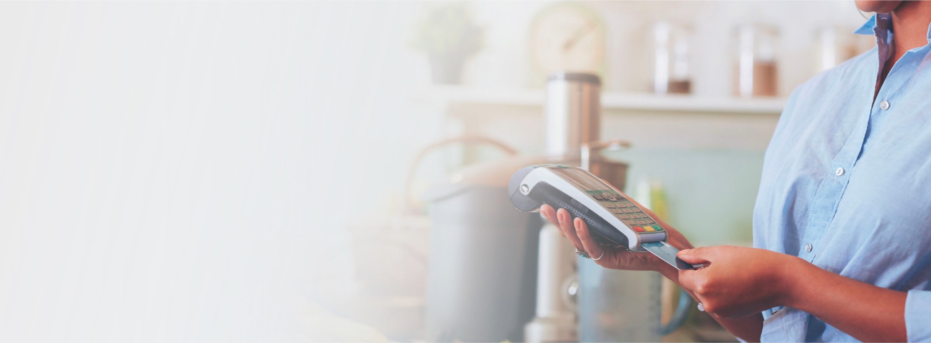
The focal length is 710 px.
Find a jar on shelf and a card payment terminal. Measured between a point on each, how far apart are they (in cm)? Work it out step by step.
Jar on shelf: pixel (671, 58), depth ≈ 155.7 cm
Card payment terminal: pixel (591, 207), depth ≈ 60.8 cm
Offset across the image ≈ 44.2 cm
Depth offset = 155.7 − 60.8 = 94.9 cm
Total distance = √(offset across the image² + depth offset²) = √(44.2² + 94.9²) = 104.7 cm
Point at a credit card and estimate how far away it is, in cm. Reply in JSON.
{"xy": [667, 255], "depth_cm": 59.3}
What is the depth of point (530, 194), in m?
0.639
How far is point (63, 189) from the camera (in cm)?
97.9
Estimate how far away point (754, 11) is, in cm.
163.7
